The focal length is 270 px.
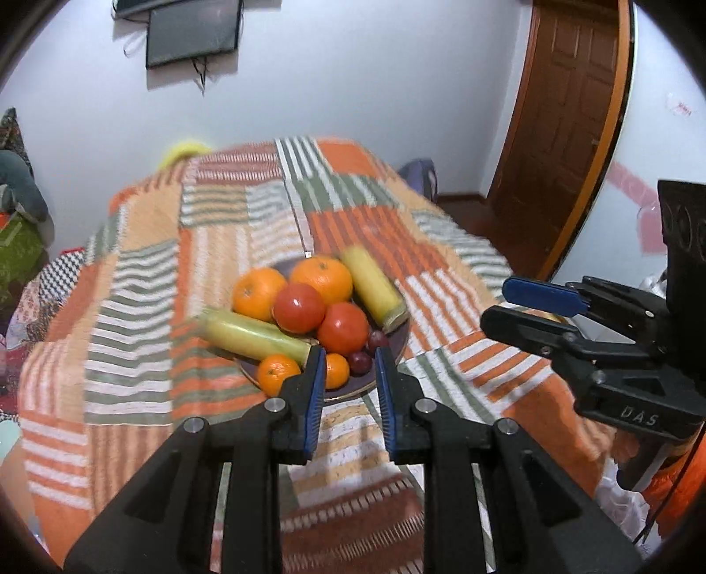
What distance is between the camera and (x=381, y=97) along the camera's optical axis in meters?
1.197

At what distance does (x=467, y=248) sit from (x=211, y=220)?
0.430m

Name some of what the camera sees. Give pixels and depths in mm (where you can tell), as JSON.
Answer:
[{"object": "dark plate", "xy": [353, 387], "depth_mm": 229}, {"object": "cloth-covered table", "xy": [145, 283], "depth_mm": 310}, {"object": "brown door", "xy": [569, 111]}]

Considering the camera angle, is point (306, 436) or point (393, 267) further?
point (393, 267)

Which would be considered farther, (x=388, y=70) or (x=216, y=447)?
(x=388, y=70)

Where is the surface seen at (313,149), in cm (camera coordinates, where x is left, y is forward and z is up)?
(9.8, 59.5, 32.7)

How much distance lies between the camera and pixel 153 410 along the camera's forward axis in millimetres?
194

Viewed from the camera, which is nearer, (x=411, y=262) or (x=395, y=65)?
(x=411, y=262)

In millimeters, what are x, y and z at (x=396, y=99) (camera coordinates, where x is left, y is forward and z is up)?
(-234, 1237, 1025)

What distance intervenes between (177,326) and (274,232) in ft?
0.665

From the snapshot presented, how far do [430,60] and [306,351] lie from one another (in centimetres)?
167.3

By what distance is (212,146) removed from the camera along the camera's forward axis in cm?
101.4

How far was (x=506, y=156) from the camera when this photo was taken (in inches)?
67.38

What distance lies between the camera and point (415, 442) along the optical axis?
0.217ft

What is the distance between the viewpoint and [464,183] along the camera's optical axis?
76.22 inches

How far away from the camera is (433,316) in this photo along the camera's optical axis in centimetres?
30.5

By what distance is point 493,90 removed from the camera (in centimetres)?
139.2

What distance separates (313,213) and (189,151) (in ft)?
3.179
